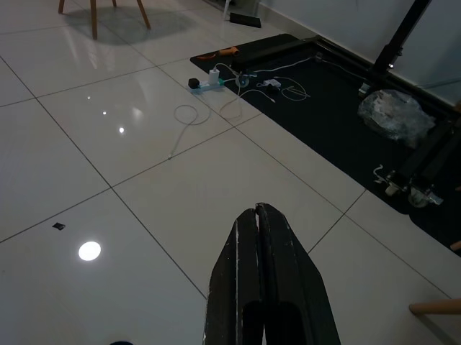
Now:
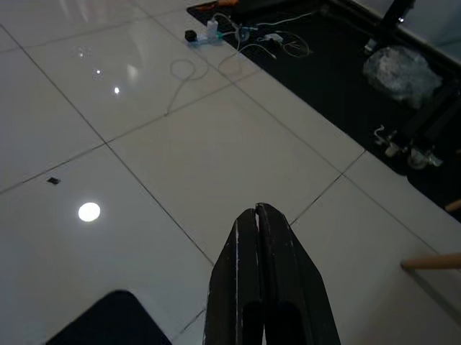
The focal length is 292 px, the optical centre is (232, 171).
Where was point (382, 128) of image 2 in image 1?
[380, 167]
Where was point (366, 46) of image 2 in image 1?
[360, 89]
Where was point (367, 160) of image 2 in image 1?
[368, 199]
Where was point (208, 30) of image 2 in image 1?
[210, 78]
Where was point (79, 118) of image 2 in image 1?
[86, 163]
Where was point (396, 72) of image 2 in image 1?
[390, 114]
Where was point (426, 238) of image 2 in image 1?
[434, 280]
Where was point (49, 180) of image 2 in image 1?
[54, 226]
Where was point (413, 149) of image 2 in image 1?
[413, 188]
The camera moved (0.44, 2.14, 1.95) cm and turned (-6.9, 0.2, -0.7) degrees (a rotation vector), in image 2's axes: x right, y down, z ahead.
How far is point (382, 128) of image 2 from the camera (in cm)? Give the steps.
In image 1: (380, 167)
Lens distortion: small
Corrected for the turn = (380, 167) rotated by (6.9, -0.2, 0.7) degrees = (380, 133)
Parallax in y = 133 - 128 = 5 px, too small to triangulate
Depth by eye ~ 119.5 cm
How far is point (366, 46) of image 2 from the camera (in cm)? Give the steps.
In image 1: (360, 89)
Lens distortion: small
Corrected for the turn = (360, 89) rotated by (6.9, -0.2, 0.7) degrees = (365, 51)
Parallax in y = 51 - 46 = 5 px, too small to triangulate
Depth by eye ~ 145.6 cm
